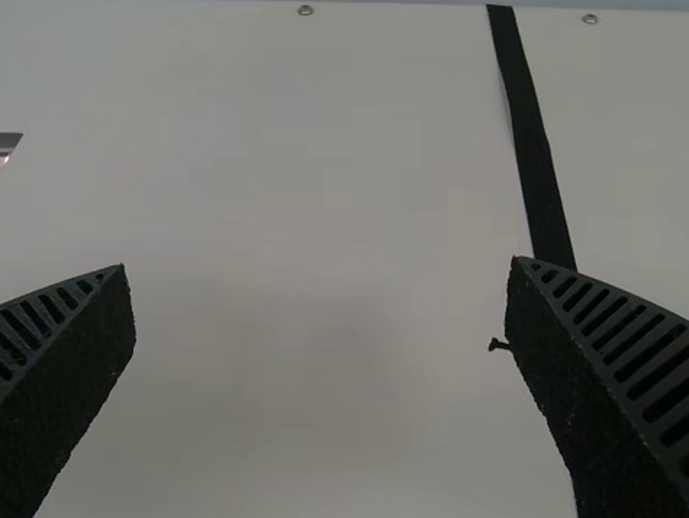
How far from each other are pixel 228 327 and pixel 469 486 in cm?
14.9

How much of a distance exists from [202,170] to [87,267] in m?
0.10

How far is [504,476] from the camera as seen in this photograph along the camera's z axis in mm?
260

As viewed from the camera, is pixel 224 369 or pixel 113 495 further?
pixel 224 369

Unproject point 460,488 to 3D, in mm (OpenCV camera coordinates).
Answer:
(53, 105, 256)

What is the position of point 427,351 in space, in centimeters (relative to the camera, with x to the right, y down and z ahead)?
(4.4, 4.9, 30.1)

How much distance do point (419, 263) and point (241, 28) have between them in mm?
292

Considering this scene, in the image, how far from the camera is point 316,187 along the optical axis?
377 mm

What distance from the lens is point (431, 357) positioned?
29.9 centimetres

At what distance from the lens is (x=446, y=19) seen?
505mm

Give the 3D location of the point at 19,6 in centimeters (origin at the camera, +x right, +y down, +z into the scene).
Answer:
(-29.9, -23.2, 53.3)

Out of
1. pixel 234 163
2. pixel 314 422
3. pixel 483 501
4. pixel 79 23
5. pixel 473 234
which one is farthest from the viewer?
pixel 79 23

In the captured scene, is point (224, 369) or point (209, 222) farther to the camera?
point (209, 222)

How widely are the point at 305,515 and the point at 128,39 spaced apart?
0.42 meters

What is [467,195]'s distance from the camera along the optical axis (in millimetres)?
372

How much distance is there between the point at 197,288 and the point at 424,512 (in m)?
0.17

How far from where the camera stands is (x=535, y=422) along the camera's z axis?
0.904 ft

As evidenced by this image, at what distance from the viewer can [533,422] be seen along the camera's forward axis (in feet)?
0.90

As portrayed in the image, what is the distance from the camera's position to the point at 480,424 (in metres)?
0.28

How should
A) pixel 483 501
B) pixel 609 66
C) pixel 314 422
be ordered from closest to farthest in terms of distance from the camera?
pixel 483 501 → pixel 314 422 → pixel 609 66

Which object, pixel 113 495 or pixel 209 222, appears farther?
pixel 209 222

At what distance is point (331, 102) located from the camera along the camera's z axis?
435 mm
